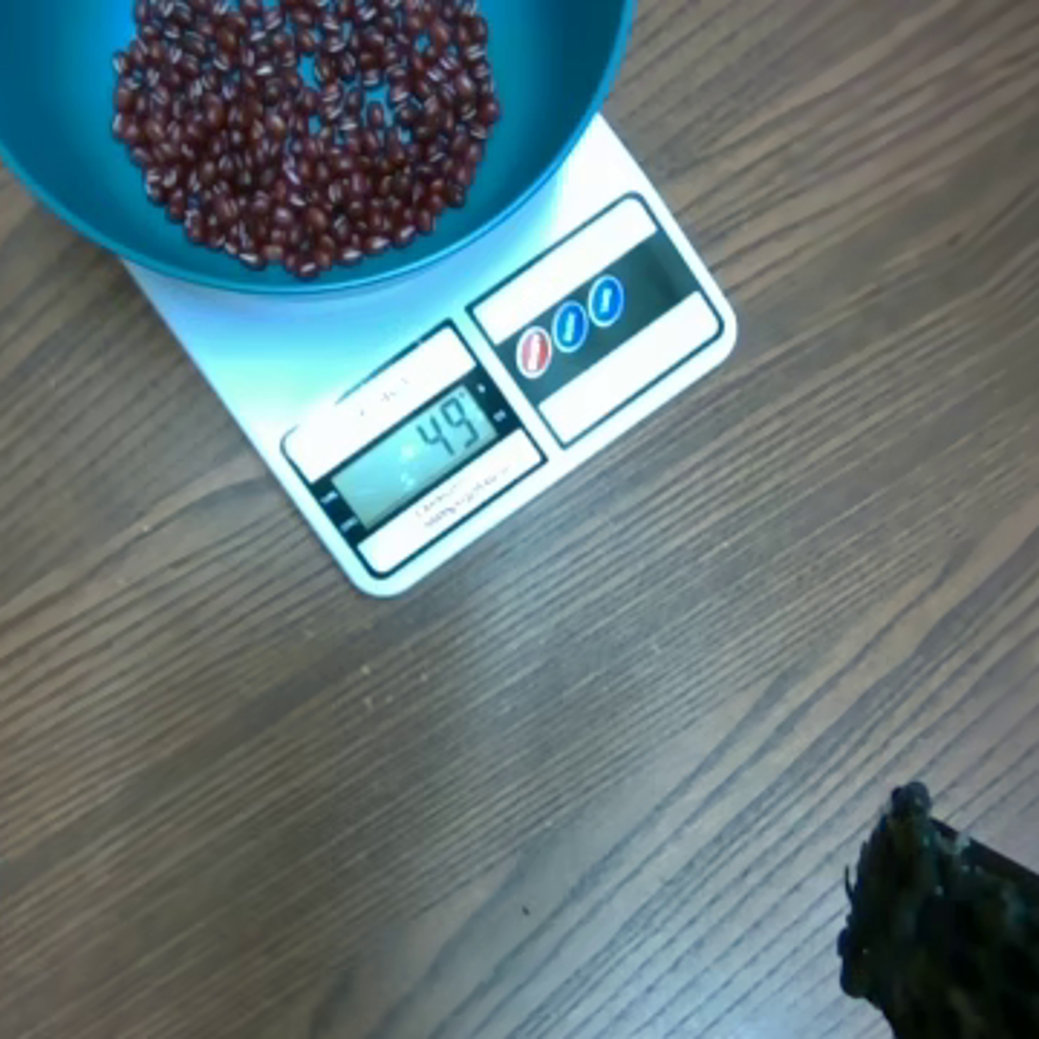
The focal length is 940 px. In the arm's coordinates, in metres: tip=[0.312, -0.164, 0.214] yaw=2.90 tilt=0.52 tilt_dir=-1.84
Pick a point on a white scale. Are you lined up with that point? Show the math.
White scale: pixel (428, 391)
Spot straight below the gripper: (412, 663)
Gap right in the image ≈ 0.004 m
Gap up in the image ≈ 0.089 m
Image right, in the arm's axes = (cos(yaw), sin(yaw)) = (cos(2.90), sin(2.90)) = (-0.971, 0.239)
Image up, in the arm's axes = (-sin(yaw), cos(yaw)) = (-0.239, -0.971)
Move = gap right · image right + gap up · image up = 0.004 · (-0.971, 0.239) + 0.089 · (-0.239, -0.971) = (-0.025, -0.085) m
New position = tip + move = (0.312, -0.164) + (-0.025, -0.085) = (0.287, -0.249) m
Length of the move = √((-0.025)² + (-0.085)²) = 0.089 m
Lined up (within 0.02 m)? 0.089 ≥ 0.02, so no
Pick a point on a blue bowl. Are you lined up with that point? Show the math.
Blue bowl: pixel (30, 47)
Spot straight below the gripper: (412, 663)
Gap right in the image ≈ -0.106 m
Gap up in the image ≈ 0.170 m
Image right, in the arm's axes = (cos(yaw), sin(yaw)) = (cos(2.90), sin(2.90)) = (-0.971, 0.239)
Image up, in the arm's axes = (-sin(yaw), cos(yaw)) = (-0.239, -0.971)
Move = gap right · image right + gap up · image up = -0.106 · (-0.971, 0.239) + 0.170 · (-0.239, -0.971) = (0.062, -0.190) m
New position = tip + move = (0.312, -0.164) + (0.062, -0.190) = (0.374, -0.354) m
Length of the move = √(0.062² + (-0.190)²) = 0.200 m
Lined up (within 0.02 m)? 0.200 ≥ 0.02, so no
